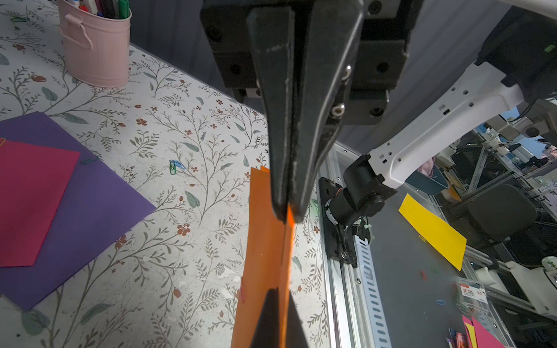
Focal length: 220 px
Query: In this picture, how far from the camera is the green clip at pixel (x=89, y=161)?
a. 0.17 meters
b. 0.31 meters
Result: b. 0.31 meters
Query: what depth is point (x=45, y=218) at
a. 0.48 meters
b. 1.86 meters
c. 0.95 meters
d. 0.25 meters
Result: d. 0.25 meters
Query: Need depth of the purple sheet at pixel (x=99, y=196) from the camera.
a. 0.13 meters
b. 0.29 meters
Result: b. 0.29 meters
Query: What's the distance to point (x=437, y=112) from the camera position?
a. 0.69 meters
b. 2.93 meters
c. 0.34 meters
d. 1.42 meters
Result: c. 0.34 meters
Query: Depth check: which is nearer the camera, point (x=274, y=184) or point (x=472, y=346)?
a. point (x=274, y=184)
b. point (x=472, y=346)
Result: a. point (x=274, y=184)
